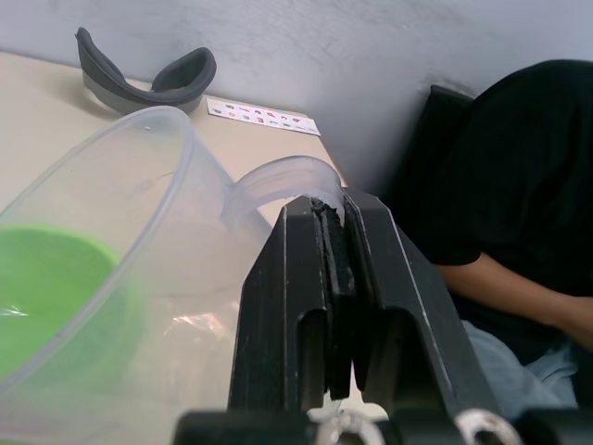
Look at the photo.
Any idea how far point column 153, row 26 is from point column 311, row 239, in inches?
About 23.8 in.

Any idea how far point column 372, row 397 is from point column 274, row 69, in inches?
About 26.0 in.

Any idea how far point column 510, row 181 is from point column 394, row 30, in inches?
About 13.6 in.

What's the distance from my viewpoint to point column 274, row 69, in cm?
About 64.9 cm.

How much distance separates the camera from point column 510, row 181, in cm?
About 55.8 cm.

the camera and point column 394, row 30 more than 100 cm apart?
No.

